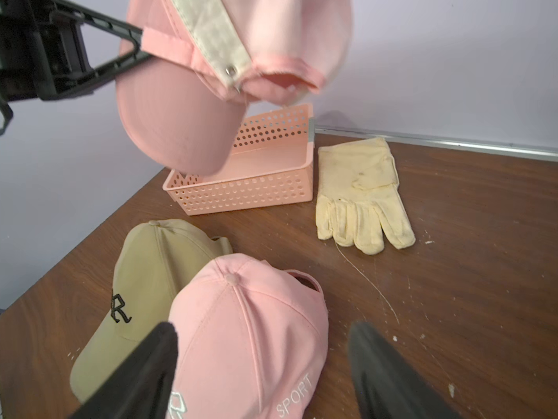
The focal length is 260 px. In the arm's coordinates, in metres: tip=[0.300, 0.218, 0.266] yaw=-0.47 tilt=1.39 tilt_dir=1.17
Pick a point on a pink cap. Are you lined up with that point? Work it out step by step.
Pink cap: at (244, 19)
Going straight down, the gripper lands: below the picture
Gap right in the picture ≈ 0.015 m
Gap up in the picture ≈ 0.168 m
Picture right, in the arm's axes = (cos(yaw), sin(yaw)) = (cos(-0.47), sin(-0.47)) = (0.892, -0.453)
Picture up, in the arm's axes = (-sin(yaw), cos(yaw)) = (0.453, 0.892)
Move = gap right × picture right + gap up × picture up = 0.015 × (0.892, -0.453) + 0.168 × (0.453, 0.892) = (0.089, 0.143) m
Goal = tip + move = (0.300, 0.218) + (0.089, 0.143) = (0.389, 0.361) m
Length of the move = √(0.089² + 0.143²) = 0.168 m
Lined up (within 0.02 m)? 0.168 ≥ 0.02, so no
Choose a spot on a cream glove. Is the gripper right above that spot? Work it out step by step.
Cream glove: at (359, 205)
Going straight down, the gripper lands: below the picture
Gap right in the picture ≈ 0.106 m
Gap up in the picture ≈ 0.278 m
Picture right, in the arm's axes = (cos(yaw), sin(yaw)) = (cos(-0.47), sin(-0.47)) = (0.892, -0.453)
Picture up, in the arm's axes = (-sin(yaw), cos(yaw)) = (0.453, 0.892)
Move = gap right × picture right + gap up × picture up = 0.106 × (0.892, -0.453) + 0.278 × (0.453, 0.892) = (0.220, 0.200) m
Goal = tip + move = (0.300, 0.218) + (0.220, 0.200) = (0.520, 0.418) m
Length of the move = √(0.220² + 0.200²) = 0.297 m
Lined up (within 0.02 m)? 0.297 ≥ 0.02, so no
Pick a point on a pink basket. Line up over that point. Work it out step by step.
Pink basket: at (265, 175)
Going straight down, the gripper lands: below the picture
Gap right in the picture ≈ -0.030 m
Gap up in the picture ≈ 0.319 m
Picture right, in the arm's axes = (cos(yaw), sin(yaw)) = (cos(-0.47), sin(-0.47)) = (0.892, -0.453)
Picture up, in the arm's axes = (-sin(yaw), cos(yaw)) = (0.453, 0.892)
Move = gap right × picture right + gap up × picture up = -0.030 × (0.892, -0.453) + 0.319 × (0.453, 0.892) = (0.118, 0.298) m
Goal = tip + move = (0.300, 0.218) + (0.118, 0.298) = (0.418, 0.516) m
Length of the move = √(0.118² + 0.298²) = 0.321 m
Already lined up (within 0.02 m)? 0.321 ≥ 0.02, so no
